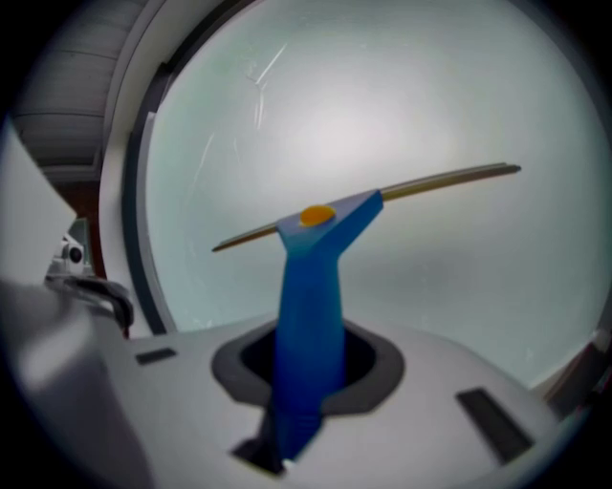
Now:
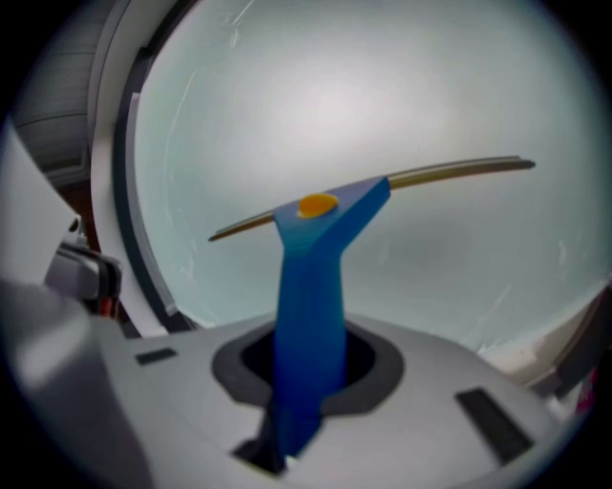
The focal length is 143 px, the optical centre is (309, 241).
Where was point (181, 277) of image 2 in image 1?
[193, 323]
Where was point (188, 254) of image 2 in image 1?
[208, 317]
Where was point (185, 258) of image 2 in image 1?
[202, 316]
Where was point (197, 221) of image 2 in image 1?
[223, 304]
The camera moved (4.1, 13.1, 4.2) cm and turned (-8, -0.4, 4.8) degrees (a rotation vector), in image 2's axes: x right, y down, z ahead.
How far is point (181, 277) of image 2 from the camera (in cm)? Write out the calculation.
Match in image 1: (193, 323)
Lens distortion: too large to triangulate
Depth ≈ 34.3 cm
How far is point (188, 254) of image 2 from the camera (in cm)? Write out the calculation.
Match in image 1: (208, 317)
Lens distortion: too large to triangulate
Depth ≈ 26.1 cm
